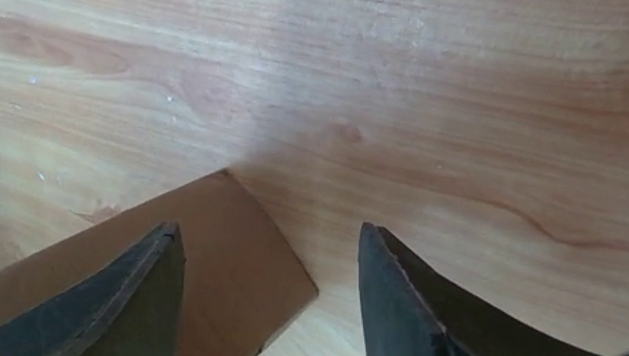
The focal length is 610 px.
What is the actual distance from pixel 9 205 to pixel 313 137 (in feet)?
0.523

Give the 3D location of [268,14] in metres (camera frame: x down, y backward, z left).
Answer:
(-0.046, -0.170, 0.013)

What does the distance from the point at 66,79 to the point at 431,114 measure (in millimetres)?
136

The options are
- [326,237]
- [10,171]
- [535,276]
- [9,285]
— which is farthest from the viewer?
[10,171]

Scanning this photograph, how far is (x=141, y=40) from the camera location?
195mm

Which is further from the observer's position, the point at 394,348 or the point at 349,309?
the point at 349,309

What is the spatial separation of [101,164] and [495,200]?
14.1cm

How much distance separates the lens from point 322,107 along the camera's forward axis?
17.1cm

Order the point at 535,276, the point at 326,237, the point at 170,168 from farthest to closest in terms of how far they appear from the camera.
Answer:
the point at 170,168 > the point at 326,237 > the point at 535,276

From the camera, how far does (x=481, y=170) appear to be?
0.156 m

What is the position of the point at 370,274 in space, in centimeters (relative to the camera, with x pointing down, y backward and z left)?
(1.9, -12.5, -1.1)

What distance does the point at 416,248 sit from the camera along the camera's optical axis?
0.562ft

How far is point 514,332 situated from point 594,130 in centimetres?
7.4

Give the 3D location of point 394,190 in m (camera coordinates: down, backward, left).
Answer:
(0.003, -0.169, -0.022)

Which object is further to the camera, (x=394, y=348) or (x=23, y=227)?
(x=23, y=227)

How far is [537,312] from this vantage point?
16.0 cm

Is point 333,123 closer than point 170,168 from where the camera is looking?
Yes

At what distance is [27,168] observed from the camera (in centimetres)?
24.4

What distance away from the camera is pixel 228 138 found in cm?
19.0

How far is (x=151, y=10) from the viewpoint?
0.189 meters

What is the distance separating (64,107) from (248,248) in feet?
0.314

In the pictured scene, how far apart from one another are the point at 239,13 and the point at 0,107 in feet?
0.420

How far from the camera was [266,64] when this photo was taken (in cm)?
17.6
